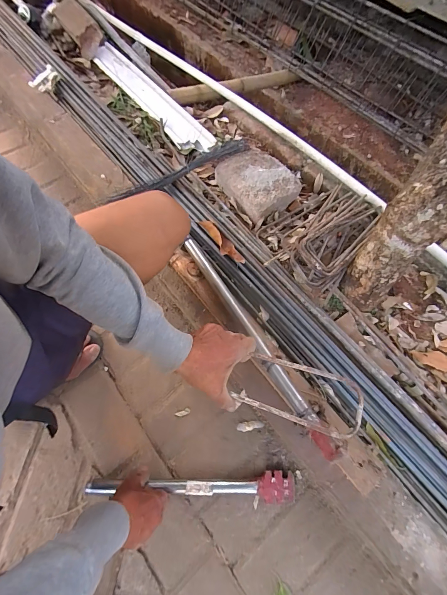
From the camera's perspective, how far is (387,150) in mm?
1145

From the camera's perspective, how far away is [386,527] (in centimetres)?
50.4

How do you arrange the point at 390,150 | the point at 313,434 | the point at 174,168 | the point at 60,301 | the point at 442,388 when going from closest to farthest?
1. the point at 60,301
2. the point at 313,434
3. the point at 442,388
4. the point at 174,168
5. the point at 390,150

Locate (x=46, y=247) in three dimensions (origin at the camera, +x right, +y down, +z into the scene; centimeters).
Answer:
(-18.7, -5.6, 32.4)

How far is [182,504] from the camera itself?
0.614 meters

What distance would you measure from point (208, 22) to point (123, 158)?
0.998 meters

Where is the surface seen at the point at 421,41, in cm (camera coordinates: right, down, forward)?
(75.8, -98.4, 102.0)

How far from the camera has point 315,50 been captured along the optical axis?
3.952 feet

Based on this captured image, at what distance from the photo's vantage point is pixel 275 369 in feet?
1.766

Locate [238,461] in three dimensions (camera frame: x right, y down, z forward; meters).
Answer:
(0.035, 0.329, 0.632)

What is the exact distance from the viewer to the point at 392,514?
0.507 metres

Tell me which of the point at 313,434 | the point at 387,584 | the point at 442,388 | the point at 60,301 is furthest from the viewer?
the point at 442,388

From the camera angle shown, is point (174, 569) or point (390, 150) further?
point (390, 150)

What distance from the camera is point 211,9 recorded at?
118.7cm

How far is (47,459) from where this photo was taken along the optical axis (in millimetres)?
636

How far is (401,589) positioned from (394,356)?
15.82 inches

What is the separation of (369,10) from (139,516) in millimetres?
1625

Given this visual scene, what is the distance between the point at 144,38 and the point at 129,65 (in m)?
0.123

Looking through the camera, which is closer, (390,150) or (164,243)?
(164,243)

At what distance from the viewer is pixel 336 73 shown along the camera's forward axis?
49.42 inches

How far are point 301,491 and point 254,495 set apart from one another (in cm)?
9.5

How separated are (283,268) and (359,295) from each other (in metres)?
0.181

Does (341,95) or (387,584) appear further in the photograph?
(341,95)
